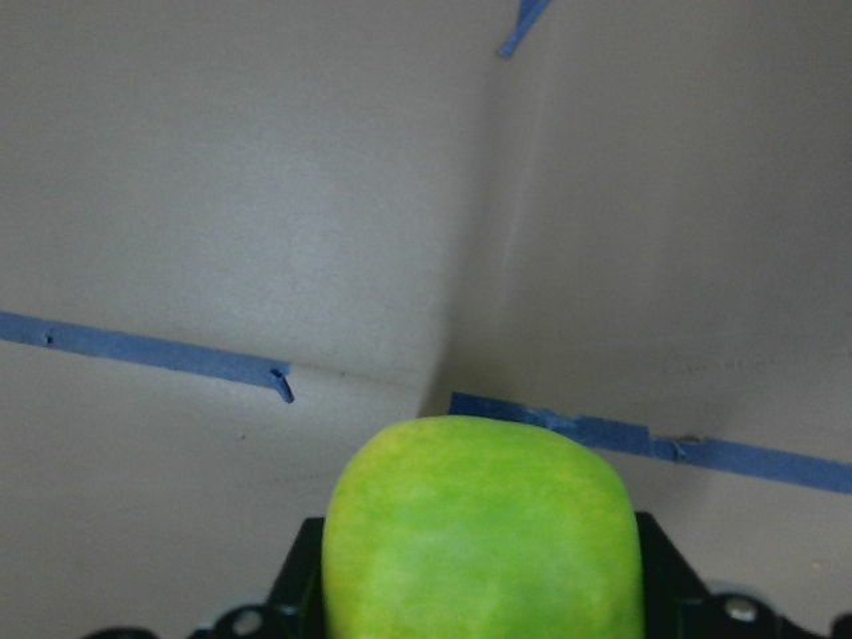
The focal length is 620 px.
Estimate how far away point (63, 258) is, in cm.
19.2
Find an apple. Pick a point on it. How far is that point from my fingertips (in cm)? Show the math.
Where the fingertips would meet: pixel (474, 542), depth ≈ 16.0 cm
Apple: pixel (474, 526), depth ≈ 12.7 cm
Forward = object depth − fingertip depth = 12.7 − 16.0 = -3.3 cm
Right of the fingertips ≈ -0.2 cm
Down from the fingertips ≈ -1.5 cm
Distance = √(forward² + right² + down²) = √((-3.3)² + (-0.2)² + (-1.5)²) = 3.6 cm
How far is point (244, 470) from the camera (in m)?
0.206
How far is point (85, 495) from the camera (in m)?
0.219
